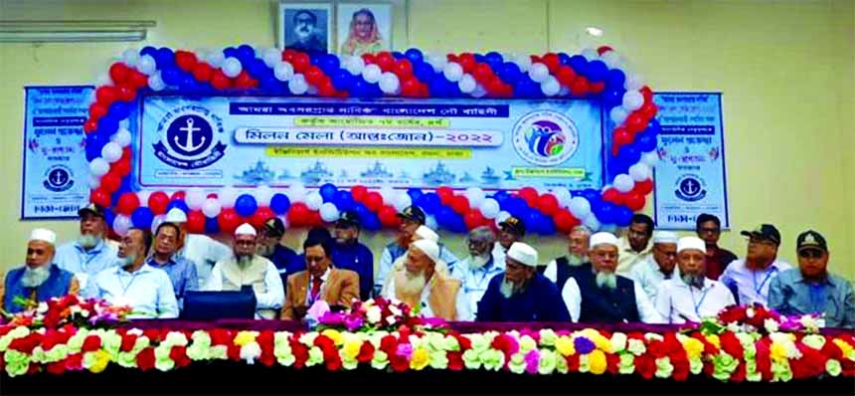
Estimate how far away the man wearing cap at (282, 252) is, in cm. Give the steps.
Endpoints: (263, 223), (301, 270)
Real size ≈ 35.4 cm
Size in pixels = √((301 - 263)² + (270 - 223)²) = 60 px
Focal length ≈ 1000 px
Distance = focal length · real size / size in pixels = 1000 · 35.4 / 60 = 590.0 cm
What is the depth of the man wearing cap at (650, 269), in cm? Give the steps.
Endpoints: (677, 235), (643, 289)
Real size ≈ 33.8 cm
Size in pixels = √((677 - 643)² + (289 - 235)²) = 64 px
Distance = focal length · real size / size in pixels = 1000 · 33.8 / 64 = 528.1 cm
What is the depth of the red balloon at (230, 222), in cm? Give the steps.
Endpoints: (220, 230), (238, 214)
Real size ≈ 14.9 cm
Size in pixels = √((238 - 220)² + (230 - 214)²) = 24 px
Distance = focal length · real size / size in pixels = 1000 · 14.9 / 24 = 620.8 cm
